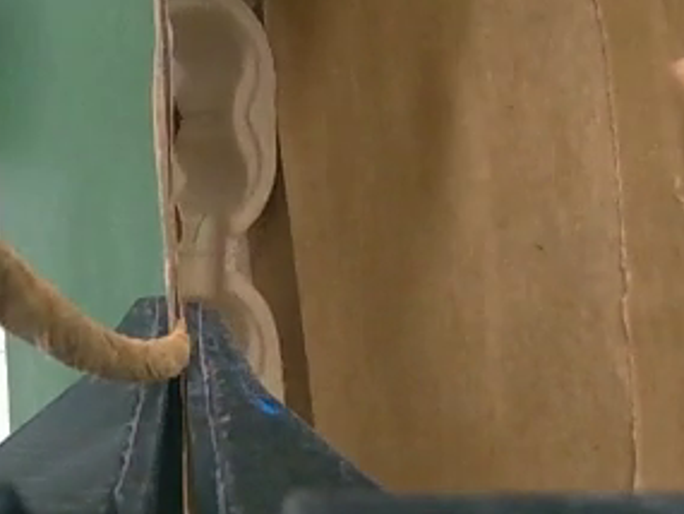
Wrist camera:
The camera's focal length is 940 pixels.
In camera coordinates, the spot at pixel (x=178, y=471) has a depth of 98 mm.
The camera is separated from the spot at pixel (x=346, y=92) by 320 mm.
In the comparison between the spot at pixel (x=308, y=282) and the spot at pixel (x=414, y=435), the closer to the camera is the spot at pixel (x=414, y=435).
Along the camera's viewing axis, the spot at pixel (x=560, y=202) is 229 mm out.
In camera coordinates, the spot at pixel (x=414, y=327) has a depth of 290 mm.
